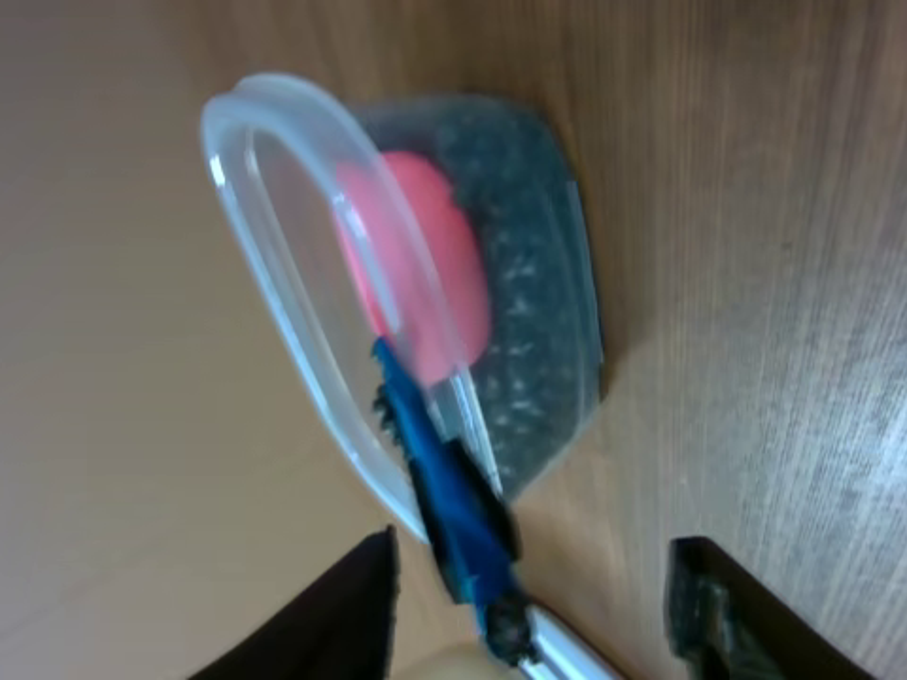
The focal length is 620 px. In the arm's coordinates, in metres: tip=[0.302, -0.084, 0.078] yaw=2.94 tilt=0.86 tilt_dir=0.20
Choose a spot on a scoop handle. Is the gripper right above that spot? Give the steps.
Scoop handle: pixel (439, 480)
Where the gripper would land: (830, 312)
Offset right in the image ~ -0.022 m
Offset up in the image ~ 0.000 m
Image right, in the arm's axes = (cos(yaw), sin(yaw)) = (cos(2.94), sin(2.94)) = (-0.980, 0.200)
Image up, in the arm's axes = (-sin(yaw), cos(yaw)) = (-0.200, -0.980)
Move = offset right * image right + offset up * image up = -0.022 * (-0.980, 0.200) + 0.000 * (-0.200, -0.980) = (0.022, -0.004) m
New position = tip + move = (0.302, -0.084) + (0.022, -0.004) = (0.324, -0.088) m
Length of the move = sqrt(0.022**2 + (-0.004)**2) = 0.022 m
Lined up (within 0.02 m)? 0.022 >= 0.02, so no
